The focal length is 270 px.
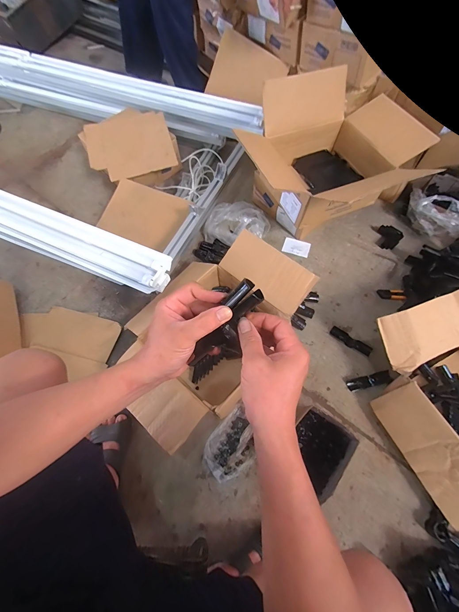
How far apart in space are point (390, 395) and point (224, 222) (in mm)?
747

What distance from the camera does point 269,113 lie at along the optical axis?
0.821m

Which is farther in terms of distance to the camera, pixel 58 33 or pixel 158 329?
pixel 58 33

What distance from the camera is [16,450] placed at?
0.287 meters

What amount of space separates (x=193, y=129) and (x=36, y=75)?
2.830ft

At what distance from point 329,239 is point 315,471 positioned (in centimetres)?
76.7

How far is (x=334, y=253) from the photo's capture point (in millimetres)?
982

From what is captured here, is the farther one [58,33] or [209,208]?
[58,33]

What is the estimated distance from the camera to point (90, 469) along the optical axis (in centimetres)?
41.7

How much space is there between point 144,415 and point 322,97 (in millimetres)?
1063

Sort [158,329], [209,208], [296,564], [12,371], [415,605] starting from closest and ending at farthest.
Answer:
[296,564]
[158,329]
[12,371]
[415,605]
[209,208]

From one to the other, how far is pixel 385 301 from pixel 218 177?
71.3 centimetres

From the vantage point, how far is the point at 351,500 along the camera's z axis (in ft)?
2.103

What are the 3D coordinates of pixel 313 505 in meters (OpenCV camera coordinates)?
(0.078, 0.187, 0.248)

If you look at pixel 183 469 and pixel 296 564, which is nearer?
pixel 296 564

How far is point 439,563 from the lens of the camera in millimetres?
563

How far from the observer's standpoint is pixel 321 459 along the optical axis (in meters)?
0.656

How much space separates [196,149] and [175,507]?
1.330 m

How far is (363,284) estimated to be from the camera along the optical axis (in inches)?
36.13

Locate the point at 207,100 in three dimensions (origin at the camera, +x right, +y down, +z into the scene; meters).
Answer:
(-0.092, -0.861, 1.110)

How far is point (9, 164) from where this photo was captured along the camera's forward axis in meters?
1.230

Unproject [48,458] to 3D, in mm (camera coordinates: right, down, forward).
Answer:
(-217, 182, 318)

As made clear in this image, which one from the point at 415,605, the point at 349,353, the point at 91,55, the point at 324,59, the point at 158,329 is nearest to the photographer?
the point at 158,329
